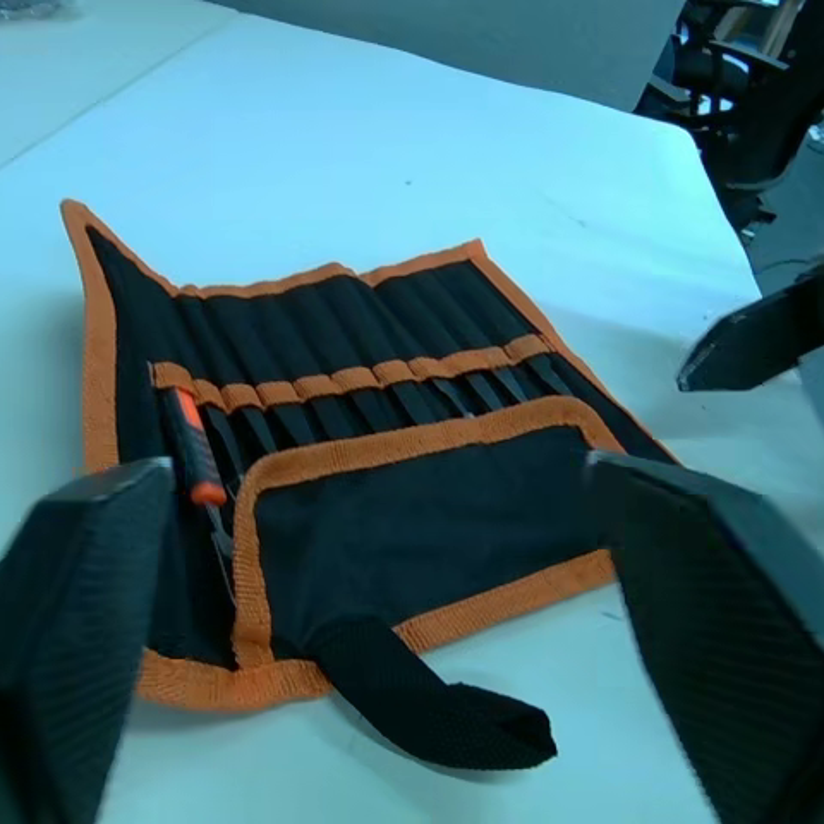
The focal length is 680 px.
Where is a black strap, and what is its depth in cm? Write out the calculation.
Position in the image: (450, 725)
Endpoints: (312, 640), (534, 765)
Apparent span = √((534 - 312)² + (765 - 640)²) = 255 px
Real span ≈ 6.0 cm
Distance from the camera = focal length × real span / apparent span = 680 × 6.0 / 255 = 16.0 cm
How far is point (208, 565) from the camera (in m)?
0.182
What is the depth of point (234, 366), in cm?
24.2
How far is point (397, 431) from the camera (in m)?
0.227
